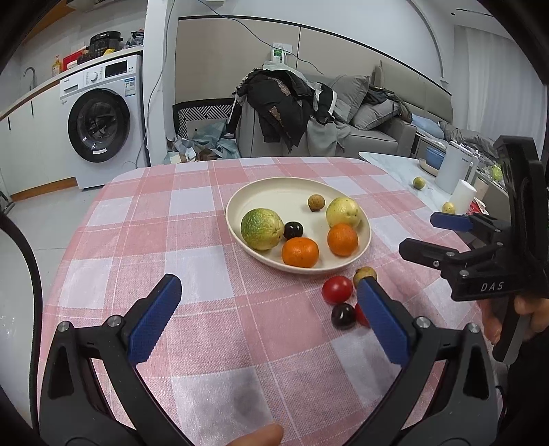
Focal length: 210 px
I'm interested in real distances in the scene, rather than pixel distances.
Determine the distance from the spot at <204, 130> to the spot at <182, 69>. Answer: Roughly 57.1 cm.
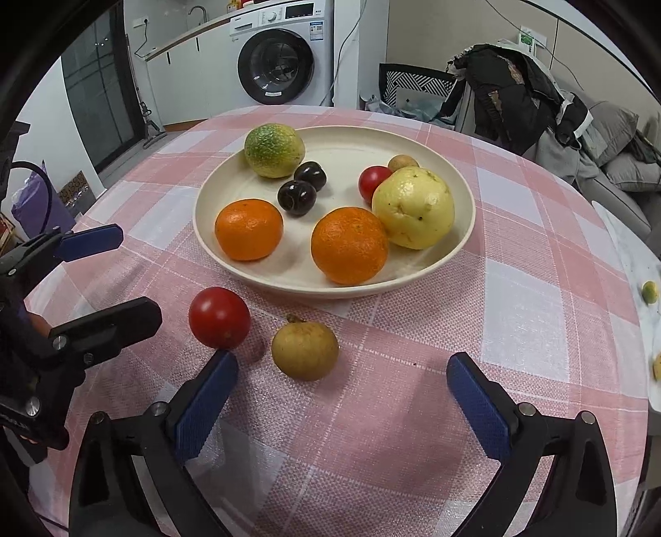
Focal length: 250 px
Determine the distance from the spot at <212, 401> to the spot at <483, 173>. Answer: Roughly 29.3 cm.
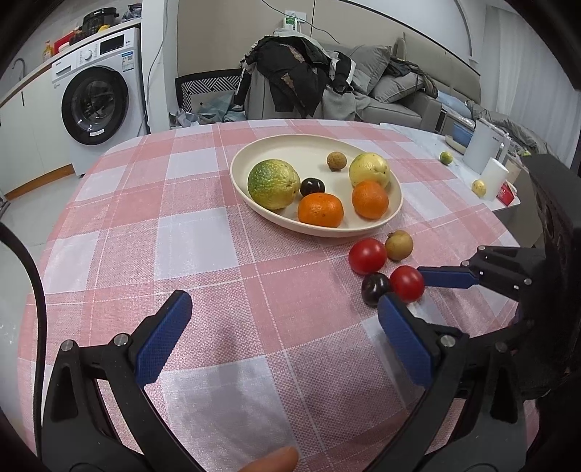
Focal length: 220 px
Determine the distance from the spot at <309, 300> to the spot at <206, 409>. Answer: Roughly 10.6 cm.
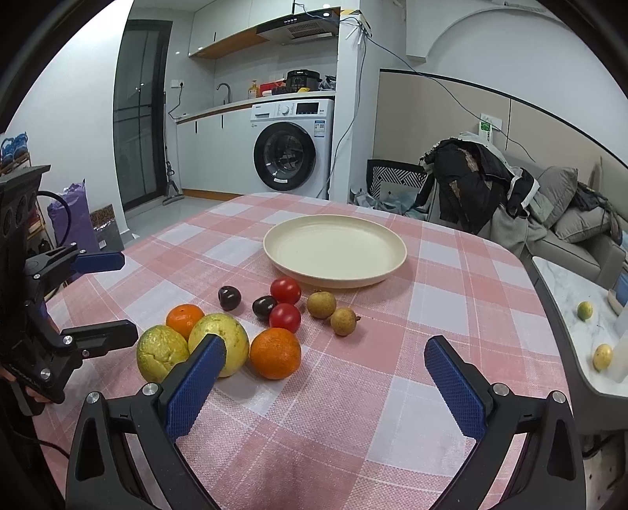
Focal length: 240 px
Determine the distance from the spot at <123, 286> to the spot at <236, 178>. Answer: Roughly 172.8 cm.
